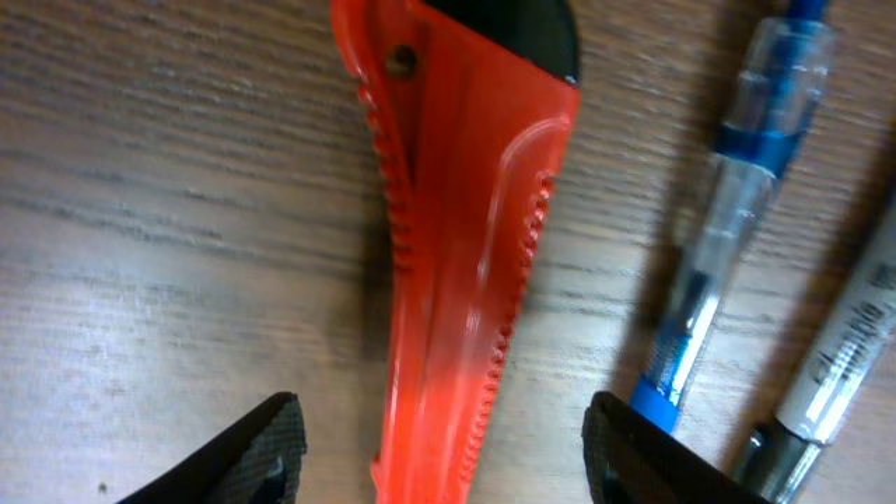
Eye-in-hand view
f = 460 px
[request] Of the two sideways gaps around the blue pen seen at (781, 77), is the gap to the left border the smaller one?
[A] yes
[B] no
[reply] B
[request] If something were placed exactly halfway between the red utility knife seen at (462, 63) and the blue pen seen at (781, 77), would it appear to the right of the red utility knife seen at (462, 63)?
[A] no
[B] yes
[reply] B
